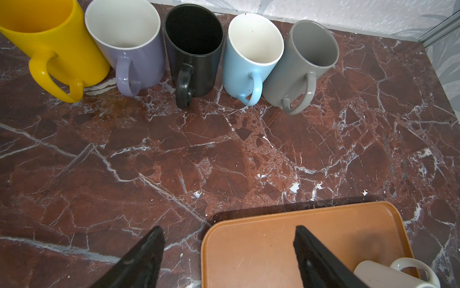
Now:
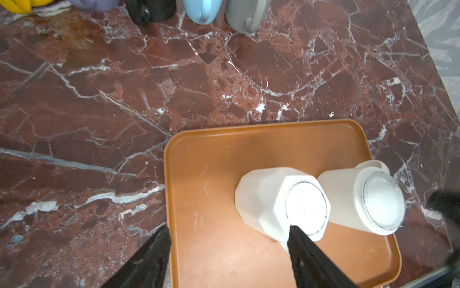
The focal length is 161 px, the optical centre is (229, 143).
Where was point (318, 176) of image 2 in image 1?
[355, 267]
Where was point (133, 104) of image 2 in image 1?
[170, 187]
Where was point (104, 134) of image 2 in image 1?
[141, 223]
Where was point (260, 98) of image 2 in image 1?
[294, 177]
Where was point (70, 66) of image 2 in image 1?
[112, 147]
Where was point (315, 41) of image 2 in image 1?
[346, 111]
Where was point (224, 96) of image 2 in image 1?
[259, 176]
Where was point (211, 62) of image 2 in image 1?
[247, 138]
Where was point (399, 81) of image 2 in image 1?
[430, 152]
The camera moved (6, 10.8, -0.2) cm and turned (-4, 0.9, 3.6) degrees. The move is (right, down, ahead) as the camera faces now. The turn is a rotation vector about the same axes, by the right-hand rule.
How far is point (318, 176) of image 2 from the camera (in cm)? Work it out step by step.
Match in image 1: (355, 267)
Lens distortion: small, but non-square pixels can throw off triangulation
Depth by eye ≈ 29.3 cm
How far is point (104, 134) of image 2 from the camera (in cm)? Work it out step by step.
Match in image 1: (141, 223)
Lens distortion: small, but non-square pixels can throw off triangulation
Depth by eye ≈ 23.3 cm
